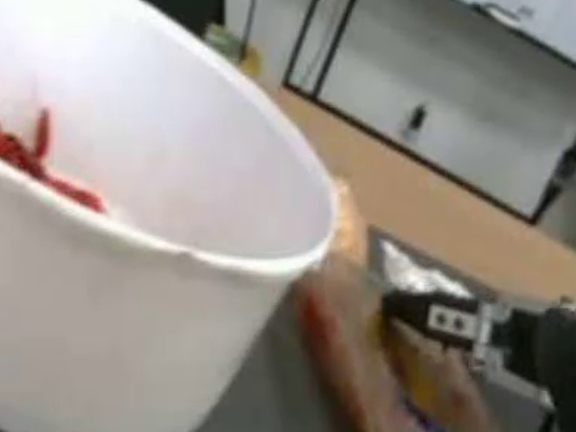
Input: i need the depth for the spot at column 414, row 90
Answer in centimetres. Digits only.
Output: 331.4
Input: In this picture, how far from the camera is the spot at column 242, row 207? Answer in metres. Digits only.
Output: 0.380
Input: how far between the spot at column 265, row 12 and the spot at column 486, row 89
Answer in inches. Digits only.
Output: 41.0
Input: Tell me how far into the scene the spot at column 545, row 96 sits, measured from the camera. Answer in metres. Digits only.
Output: 3.413
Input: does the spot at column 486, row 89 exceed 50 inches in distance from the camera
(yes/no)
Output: yes
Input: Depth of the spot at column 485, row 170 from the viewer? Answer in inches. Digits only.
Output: 137.7
